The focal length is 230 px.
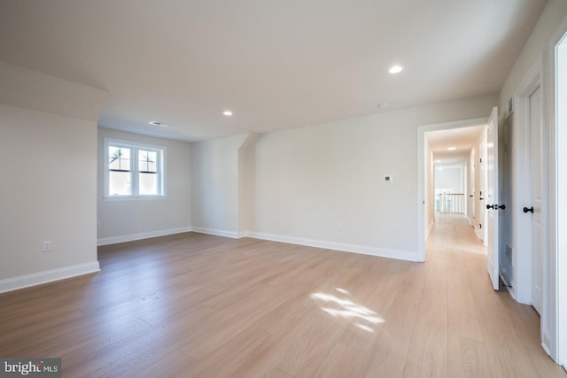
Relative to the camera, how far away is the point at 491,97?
10.4ft

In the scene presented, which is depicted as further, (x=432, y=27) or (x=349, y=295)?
(x=349, y=295)

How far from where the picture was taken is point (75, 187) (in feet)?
10.5

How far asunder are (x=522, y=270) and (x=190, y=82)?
4045 mm

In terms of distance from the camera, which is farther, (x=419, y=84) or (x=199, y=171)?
(x=199, y=171)

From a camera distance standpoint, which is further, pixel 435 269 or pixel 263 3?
pixel 435 269

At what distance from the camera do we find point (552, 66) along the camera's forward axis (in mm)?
1542

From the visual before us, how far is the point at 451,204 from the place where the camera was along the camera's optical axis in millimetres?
10797

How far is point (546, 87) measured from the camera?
1.62 metres

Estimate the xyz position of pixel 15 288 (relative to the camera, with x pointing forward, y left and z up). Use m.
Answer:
(2.72, 3.11, -1.15)

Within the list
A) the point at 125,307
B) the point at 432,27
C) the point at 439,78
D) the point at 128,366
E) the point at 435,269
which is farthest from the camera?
the point at 435,269

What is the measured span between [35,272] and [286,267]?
3133 mm

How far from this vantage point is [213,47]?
211 centimetres

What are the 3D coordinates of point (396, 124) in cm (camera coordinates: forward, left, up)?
(384, -185, 106)

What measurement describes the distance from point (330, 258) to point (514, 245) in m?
2.26

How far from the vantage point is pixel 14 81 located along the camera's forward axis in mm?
2506

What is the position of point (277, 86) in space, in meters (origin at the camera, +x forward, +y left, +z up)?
(2.93, 0.07, 1.28)

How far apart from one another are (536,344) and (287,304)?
1.89 m

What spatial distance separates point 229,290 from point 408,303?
188 centimetres

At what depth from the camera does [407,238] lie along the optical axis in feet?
12.3

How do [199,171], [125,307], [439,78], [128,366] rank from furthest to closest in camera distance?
[199,171]
[439,78]
[125,307]
[128,366]

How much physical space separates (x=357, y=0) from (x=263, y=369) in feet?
8.19

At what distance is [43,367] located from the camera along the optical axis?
4.99ft
